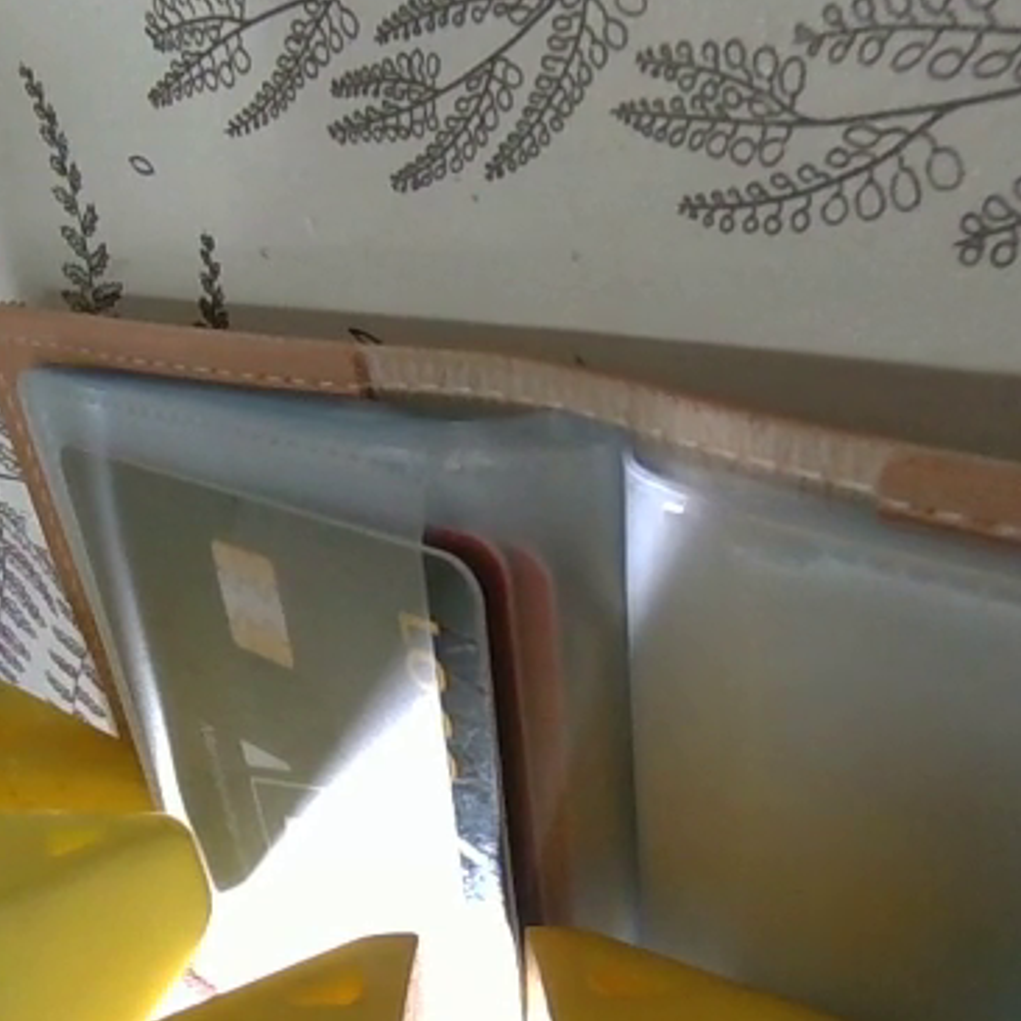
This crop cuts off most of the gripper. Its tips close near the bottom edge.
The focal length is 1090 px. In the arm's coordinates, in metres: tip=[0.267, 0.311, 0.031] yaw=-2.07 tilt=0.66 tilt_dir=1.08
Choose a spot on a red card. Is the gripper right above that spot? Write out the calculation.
Red card: pixel (528, 709)
Where the gripper would land: (513, 942)
Error right in the picture ~ 0.002 m
Error up in the picture ~ 0.025 m
Picture right, in the arm's axes = (cos(yaw), sin(yaw)) = (cos(-2.07), sin(-2.07)) = (-0.479, -0.878)
Picture up, in the arm's axes = (-sin(yaw), cos(yaw)) = (0.878, -0.479)
Move = error right * picture right + error up * picture up = 0.002 * (-0.479, -0.878) + 0.025 * (0.878, -0.479) = (0.021, -0.014) m
Target = tip + move = (0.267, 0.311) + (0.021, -0.014) = (0.288, 0.297) m
Length of the move = sqrt(0.021**2 + (-0.014)**2) = 0.025 m
Lined up (within 0.02 m)? 0.025 >= 0.02, so no
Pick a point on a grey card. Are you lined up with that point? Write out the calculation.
Grey card: pixel (271, 696)
Where the gripper would land: (513, 942)
Error right in the picture ~ -0.028 m
Error up in the picture ~ 0.016 m
Picture right, in the arm's axes = (cos(yaw), sin(yaw)) = (cos(-2.07), sin(-2.07)) = (-0.479, -0.878)
Picture up, in the arm's axes = (-sin(yaw), cos(yaw)) = (0.878, -0.479)
Move = error right * picture right + error up * picture up = -0.028 * (-0.479, -0.878) + 0.016 * (0.878, -0.479) = (0.027, 0.017) m
Target = tip + move = (0.267, 0.311) + (0.027, 0.017) = (0.294, 0.328) m
Length of the move = sqrt(0.027**2 + 0.017**2) = 0.032 m
Lined up (within 0.02 m)? 0.032 >= 0.02, so no
